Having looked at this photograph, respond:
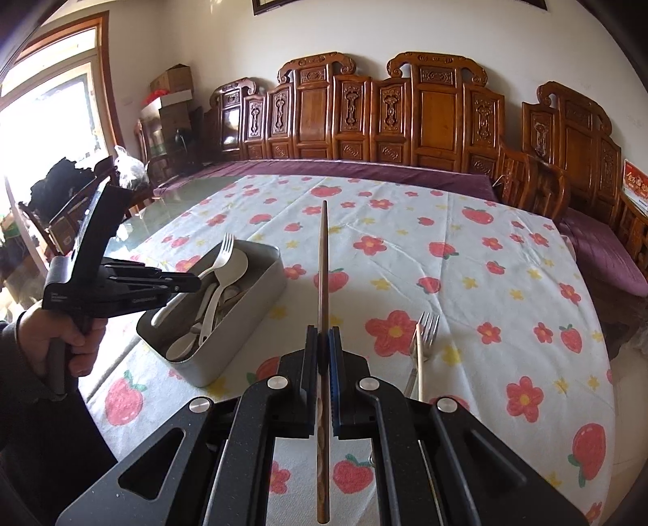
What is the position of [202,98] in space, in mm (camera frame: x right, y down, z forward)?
(-1010, -1477, 1539)

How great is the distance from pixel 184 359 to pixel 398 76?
141.3 centimetres

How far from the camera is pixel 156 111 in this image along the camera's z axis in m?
1.32

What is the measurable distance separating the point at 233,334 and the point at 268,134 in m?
1.54

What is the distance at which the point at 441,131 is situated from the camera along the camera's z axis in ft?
3.18

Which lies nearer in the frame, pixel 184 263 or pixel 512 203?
pixel 184 263

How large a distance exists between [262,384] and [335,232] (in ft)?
1.32

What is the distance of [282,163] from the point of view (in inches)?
52.44

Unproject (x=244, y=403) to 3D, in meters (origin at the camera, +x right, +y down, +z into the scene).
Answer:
(-0.024, 0.040, 0.066)

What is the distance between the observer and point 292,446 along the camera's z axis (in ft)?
0.61

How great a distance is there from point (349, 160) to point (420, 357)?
1.21 metres

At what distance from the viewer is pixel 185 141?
1.50m

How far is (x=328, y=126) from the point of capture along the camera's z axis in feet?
4.04

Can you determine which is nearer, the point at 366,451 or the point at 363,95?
the point at 366,451

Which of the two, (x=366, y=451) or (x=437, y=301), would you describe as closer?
(x=366, y=451)

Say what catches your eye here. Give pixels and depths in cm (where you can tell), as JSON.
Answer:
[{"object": "dark wooden chopstick", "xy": [323, 263]}, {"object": "window", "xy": [49, 105]}, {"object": "pale chopstick", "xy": [420, 364], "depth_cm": 22.7}, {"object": "metal fork", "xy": [427, 330], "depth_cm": 27.0}, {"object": "tray", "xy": [239, 332], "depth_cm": 27.2}]

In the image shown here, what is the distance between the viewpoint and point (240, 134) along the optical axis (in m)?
1.53

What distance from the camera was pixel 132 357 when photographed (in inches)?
10.50
